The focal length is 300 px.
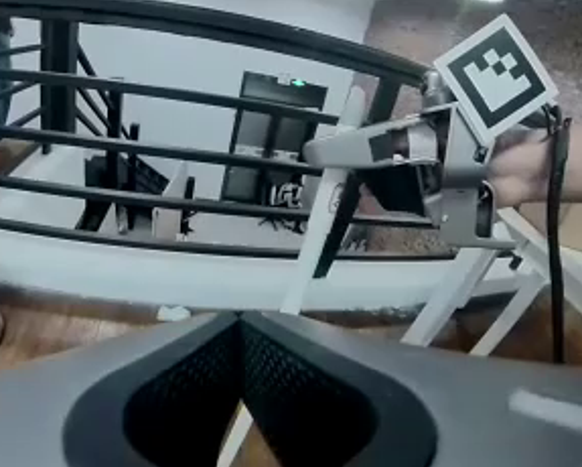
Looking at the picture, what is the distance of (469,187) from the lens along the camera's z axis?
217 millimetres

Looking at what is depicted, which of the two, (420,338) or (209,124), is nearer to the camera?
(420,338)

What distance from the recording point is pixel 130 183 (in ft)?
15.505

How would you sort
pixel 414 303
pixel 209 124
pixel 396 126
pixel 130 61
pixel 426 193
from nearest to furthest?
1. pixel 396 126
2. pixel 426 193
3. pixel 414 303
4. pixel 130 61
5. pixel 209 124

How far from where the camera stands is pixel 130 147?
0.770 metres

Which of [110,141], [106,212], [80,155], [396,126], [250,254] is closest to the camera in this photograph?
[396,126]

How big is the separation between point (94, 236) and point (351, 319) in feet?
3.490

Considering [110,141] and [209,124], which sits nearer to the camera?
[110,141]

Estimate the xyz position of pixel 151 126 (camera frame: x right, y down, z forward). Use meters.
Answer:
(-2.772, -2.085, 5.402)

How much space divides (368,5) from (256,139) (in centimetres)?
384.4

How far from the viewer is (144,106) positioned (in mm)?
5109

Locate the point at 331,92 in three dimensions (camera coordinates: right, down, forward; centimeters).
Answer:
(98.6, -308.1, 637.7)

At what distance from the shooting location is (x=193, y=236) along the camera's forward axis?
5651 millimetres

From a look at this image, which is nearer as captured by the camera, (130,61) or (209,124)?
(130,61)

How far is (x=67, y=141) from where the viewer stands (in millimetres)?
701

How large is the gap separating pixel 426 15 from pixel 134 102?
5.589 m

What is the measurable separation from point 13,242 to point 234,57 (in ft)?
18.209

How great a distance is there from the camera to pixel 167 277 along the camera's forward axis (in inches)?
41.24

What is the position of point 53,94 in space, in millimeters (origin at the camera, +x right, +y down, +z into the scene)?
(-1413, -795, 1356)

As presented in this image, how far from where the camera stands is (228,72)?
5.337 meters

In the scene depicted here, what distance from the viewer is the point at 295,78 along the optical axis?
597.5 centimetres

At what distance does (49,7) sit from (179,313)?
1.036 metres

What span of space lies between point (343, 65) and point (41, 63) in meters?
1.544
